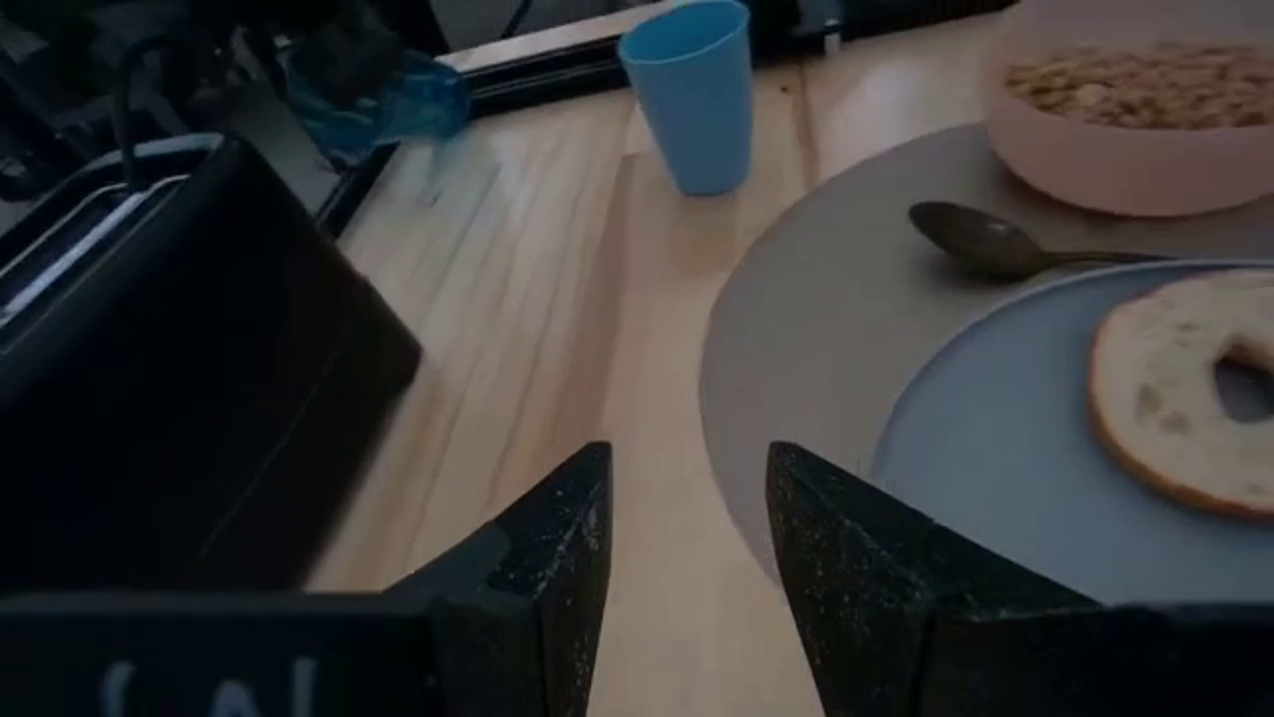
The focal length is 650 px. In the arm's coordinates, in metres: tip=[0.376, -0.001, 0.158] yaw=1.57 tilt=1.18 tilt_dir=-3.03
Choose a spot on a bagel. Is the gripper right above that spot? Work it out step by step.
Bagel: pixel (1201, 321)
Going straight down, the gripper lands: below the picture
Offset right in the picture ~ 0.186 m
Offset up in the picture ~ 0.130 m
Picture right, in the arm's axes = (cos(yaw), sin(yaw)) = (cos(1.57), sin(1.57)) = (0.001, 1.000)
Picture up, in the arm's axes = (-sin(yaw), cos(yaw)) = (-1.000, 0.001)
Move = offset right * picture right + offset up * picture up = 0.186 * (0.001, 1.000) + 0.130 * (-1.000, 0.001) = (-0.130, 0.186) m
Target = tip + move = (0.376, -0.001) + (-0.130, 0.186) = (0.246, 0.185) m
Distance to move = sqrt((-0.130)**2 + 0.186**2) = 0.227 m
Lined up (within 0.02 m)? 0.227 >= 0.02, so no
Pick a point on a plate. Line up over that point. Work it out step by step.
Plate: pixel (992, 461)
Going straight down, the gripper lands: below the picture
Offset right in the picture ~ 0.096 m
Offset up in the picture ~ 0.095 m
Picture right, in the arm's axes = (cos(yaw), sin(yaw)) = (cos(1.57), sin(1.57)) = (0.001, 1.000)
Picture up, in the arm's axes = (-sin(yaw), cos(yaw)) = (-1.000, 0.001)
Move = offset right * picture right + offset up * picture up = 0.096 * (0.001, 1.000) + 0.095 * (-1.000, 0.001) = (-0.095, 0.096) m
Target = tip + move = (0.376, -0.001) + (-0.095, 0.096) = (0.281, 0.095) m
Distance to move = sqrt((-0.095)**2 + 0.096**2) = 0.135 m
Lined up to begin with (within 0.02 m)? 0.135 >= 0.02, so no
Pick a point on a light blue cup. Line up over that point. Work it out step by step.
Light blue cup: pixel (709, 96)
Going straight down, the gripper lands: below the picture
Offset right in the picture ~ 0.014 m
Offset up in the picture ~ 0.310 m
Picture right, in the arm's axes = (cos(yaw), sin(yaw)) = (cos(1.57), sin(1.57)) = (0.001, 1.000)
Picture up, in the arm's axes = (-sin(yaw), cos(yaw)) = (-1.000, 0.001)
Move = offset right * picture right + offset up * picture up = 0.014 * (0.001, 1.000) + 0.310 * (-1.000, 0.001) = (-0.310, 0.014) m
Target = tip + move = (0.376, -0.001) + (-0.310, 0.014) = (0.066, 0.013) m
Distance to move = sqrt((-0.310)**2 + 0.014**2) = 0.310 m
Lined up to begin with (within 0.02 m)? 0.310 >= 0.02, so no
